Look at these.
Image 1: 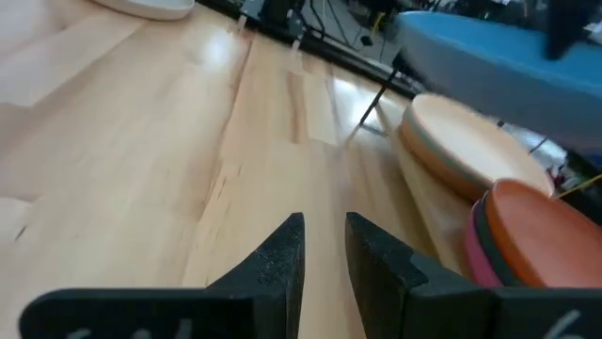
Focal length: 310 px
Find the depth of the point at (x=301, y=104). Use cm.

Estimated at 41.5 cm.

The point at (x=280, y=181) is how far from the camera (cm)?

Estimated at 28.4 cm.

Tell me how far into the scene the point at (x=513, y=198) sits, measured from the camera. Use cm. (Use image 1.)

23.4 cm or so.

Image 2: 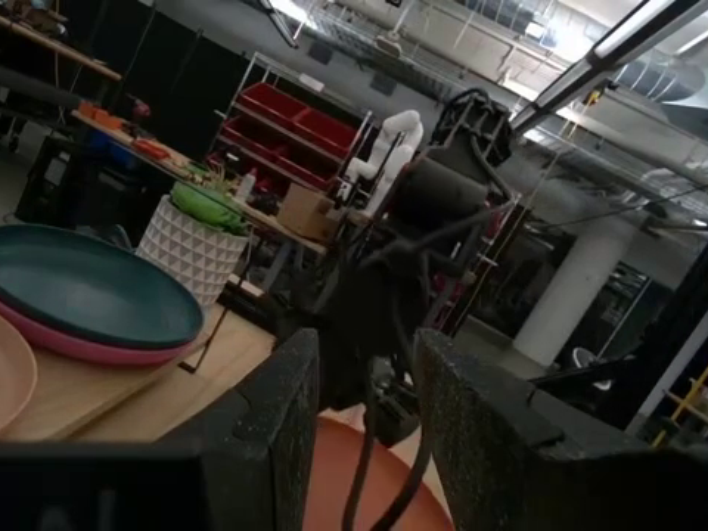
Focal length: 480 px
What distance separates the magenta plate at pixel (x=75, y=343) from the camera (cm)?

I'd say 33.7 cm.

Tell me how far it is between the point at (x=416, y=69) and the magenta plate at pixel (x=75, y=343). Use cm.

It comes to 456.3 cm.

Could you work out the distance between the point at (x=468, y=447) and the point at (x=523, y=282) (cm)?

Straight line: 464.0 cm.

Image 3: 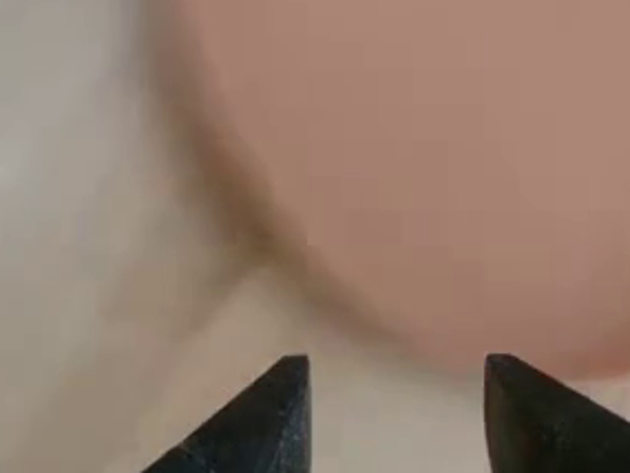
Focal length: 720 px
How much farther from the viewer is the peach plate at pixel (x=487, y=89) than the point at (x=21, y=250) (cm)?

Estimated 3.9 cm.

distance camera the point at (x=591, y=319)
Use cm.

That's 17.3 cm.

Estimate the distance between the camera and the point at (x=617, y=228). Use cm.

It's roughly 17.8 cm from the lens.

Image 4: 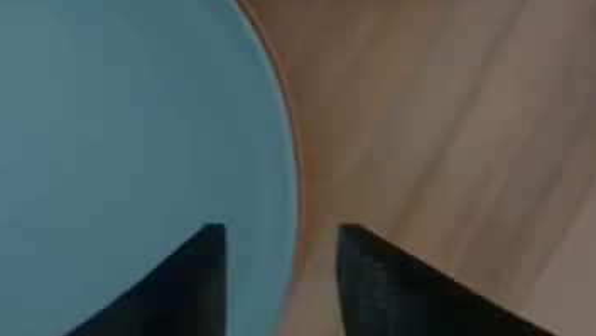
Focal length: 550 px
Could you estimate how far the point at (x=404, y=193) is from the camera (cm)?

Its depth is about 19.2 cm.

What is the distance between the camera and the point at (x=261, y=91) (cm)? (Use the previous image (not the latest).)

Around 14.6 cm.

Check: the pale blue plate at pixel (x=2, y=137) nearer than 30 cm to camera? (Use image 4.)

Yes

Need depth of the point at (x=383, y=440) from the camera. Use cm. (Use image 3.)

The point at (x=383, y=440) sits about 15.1 cm away.

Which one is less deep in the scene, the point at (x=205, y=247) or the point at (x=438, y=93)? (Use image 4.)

It's the point at (x=205, y=247).

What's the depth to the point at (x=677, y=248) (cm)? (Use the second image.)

About 438.3 cm.

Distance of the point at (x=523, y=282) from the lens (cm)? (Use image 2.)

Roughly 445.9 cm.

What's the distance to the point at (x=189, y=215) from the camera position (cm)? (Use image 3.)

Roughly 13.9 cm from the viewpoint.

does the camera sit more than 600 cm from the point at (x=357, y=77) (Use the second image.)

No

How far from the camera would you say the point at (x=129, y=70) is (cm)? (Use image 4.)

Depth: 17.2 cm.

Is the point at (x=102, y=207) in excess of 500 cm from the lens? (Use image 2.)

No

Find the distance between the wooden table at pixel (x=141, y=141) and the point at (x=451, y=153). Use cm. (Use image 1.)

approx 29.3 cm

